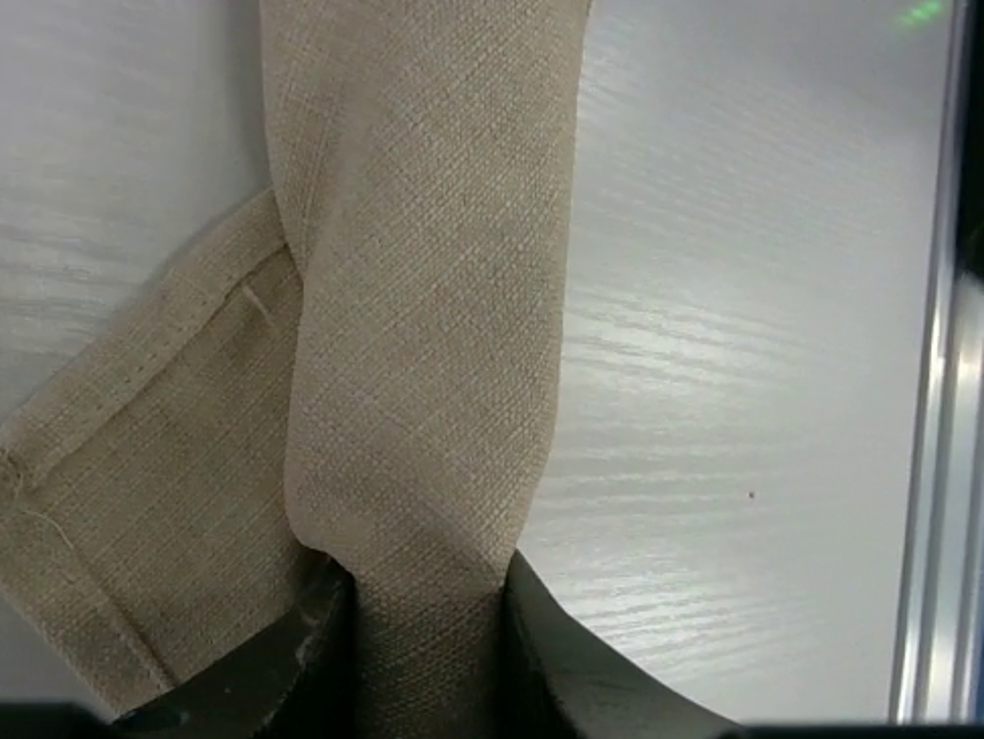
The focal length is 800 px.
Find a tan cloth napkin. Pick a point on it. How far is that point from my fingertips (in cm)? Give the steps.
Where the fingertips would meet: pixel (421, 568), depth ≈ 14.9 cm
Tan cloth napkin: pixel (331, 383), depth ≈ 12.1 cm
Forward = object depth − fingertip depth = 12.1 − 14.9 = -2.8 cm
Right of the fingertips ≈ -1.3 cm
Down from the fingertips ≈ -3.2 cm
Total distance = √(forward² + right² + down²) = √((-2.8)² + (-1.3)² + (-3.2)²) = 4.4 cm
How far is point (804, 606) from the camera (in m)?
0.244
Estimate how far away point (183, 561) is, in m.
0.133
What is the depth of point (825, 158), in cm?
23.1
